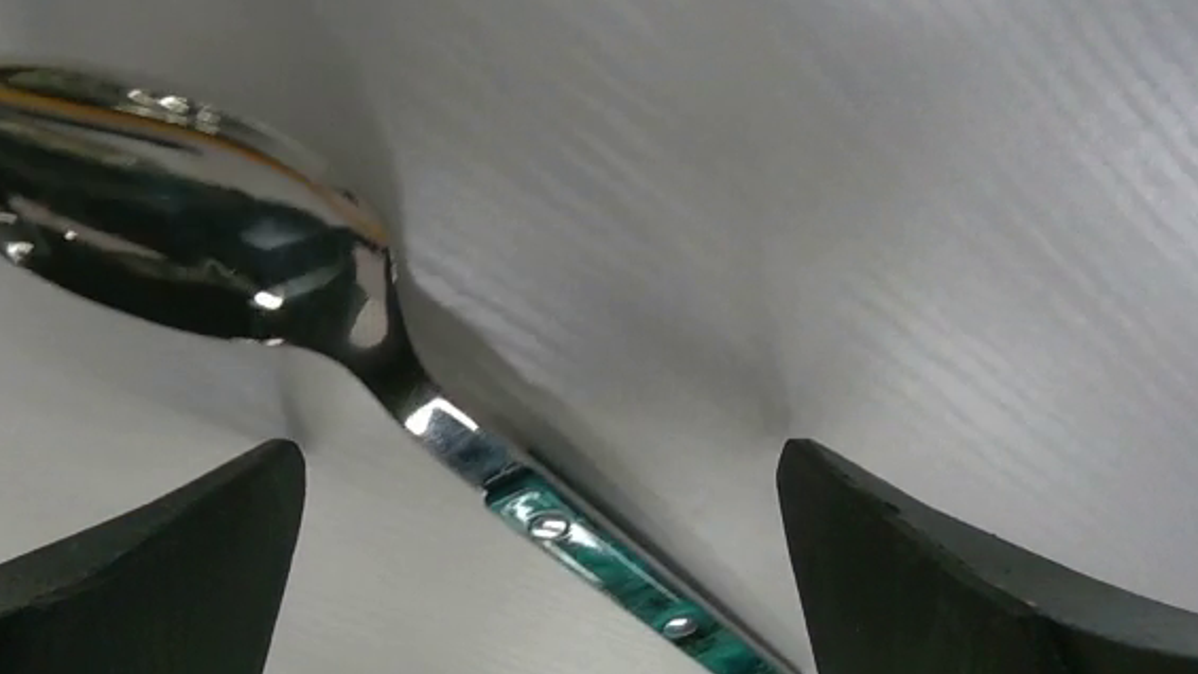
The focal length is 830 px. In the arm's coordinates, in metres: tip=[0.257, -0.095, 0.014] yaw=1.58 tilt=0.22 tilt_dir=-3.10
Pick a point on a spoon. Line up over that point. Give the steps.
Spoon: at (338, 346)
Where the gripper would land: (538, 454)
Gap right in the picture ≈ -0.028 m
Gap up in the picture ≈ 0.033 m
Picture right, in the arm's axes = (cos(yaw), sin(yaw)) = (cos(1.58), sin(1.58)) = (-0.009, 1.000)
Picture up, in the arm's axes = (-sin(yaw), cos(yaw)) = (-1.000, -0.009)
Move = gap right × picture right + gap up × picture up = -0.028 × (-0.009, 1.000) + 0.033 × (-1.000, -0.009) = (-0.033, -0.028) m
New position = tip + move = (0.257, -0.095) + (-0.033, -0.028) = (0.224, -0.123) m
Length of the move = √((-0.033)² + (-0.028)²) = 0.043 m
Lined up already (within 0.02 m)? 0.043 ≥ 0.02, so no
